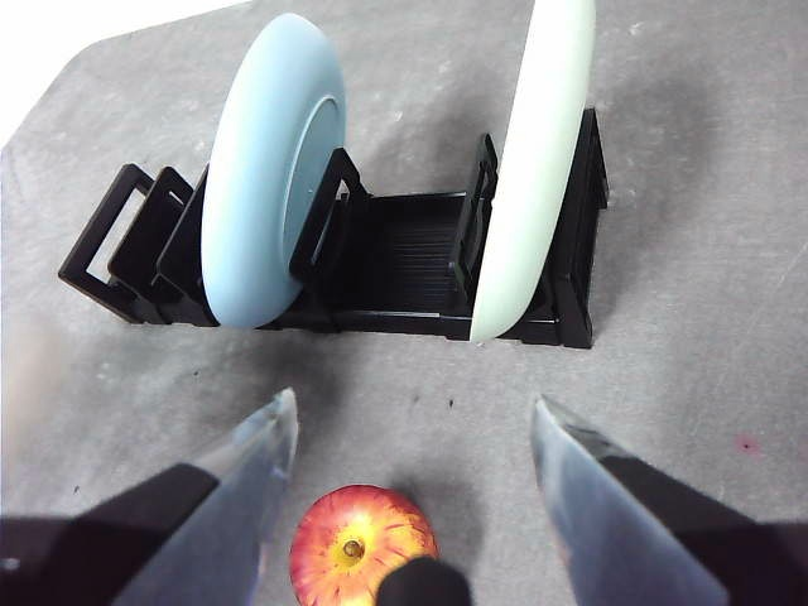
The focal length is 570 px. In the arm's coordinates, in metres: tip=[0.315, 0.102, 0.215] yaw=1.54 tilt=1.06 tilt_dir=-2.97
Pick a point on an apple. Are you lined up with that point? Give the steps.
Apple: at (360, 533)
Where the gripper would land if lowered vertically: (546, 586)
Gap right in the picture: about -0.078 m
Gap up in the picture: about 0.017 m
Picture right, in the arm's axes = (cos(yaw), sin(yaw)) = (cos(1.54), sin(1.54)) = (0.031, 1.000)
Picture up, in the arm's axes = (-sin(yaw), cos(yaw)) = (-1.000, 0.031)
Move = gap right * picture right + gap up * picture up = -0.078 * (0.031, 1.000) + 0.017 * (-1.000, 0.031) = (-0.019, -0.077) m
Target = tip + move = (0.315, 0.102) + (-0.019, -0.077) = (0.296, 0.025) m
Length of the move = sqrt((-0.019)^2 + (-0.077)^2) = 0.079 m
Lined up (within 0.02 m)? 0.079 >= 0.02, so no
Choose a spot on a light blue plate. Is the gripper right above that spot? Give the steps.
Light blue plate: at (282, 126)
Where the gripper would land if lowered vertically: (546, 586)
Gap right in the picture: about -0.083 m
Gap up in the picture: about 0.188 m
Picture right, in the arm's axes = (cos(yaw), sin(yaw)) = (cos(1.54), sin(1.54)) = (0.031, 1.000)
Picture up, in the arm's axes = (-sin(yaw), cos(yaw)) = (-1.000, 0.031)
Move = gap right * picture right + gap up * picture up = -0.083 * (0.031, 1.000) + 0.188 * (-1.000, 0.031) = (-0.191, -0.077) m
Target = tip + move = (0.315, 0.102) + (-0.191, -0.077) = (0.124, 0.025) m
Length of the move = sqrt((-0.191)^2 + (-0.077)^2) = 0.206 m
Lined up (within 0.02 m)? 0.206 >= 0.02, so no
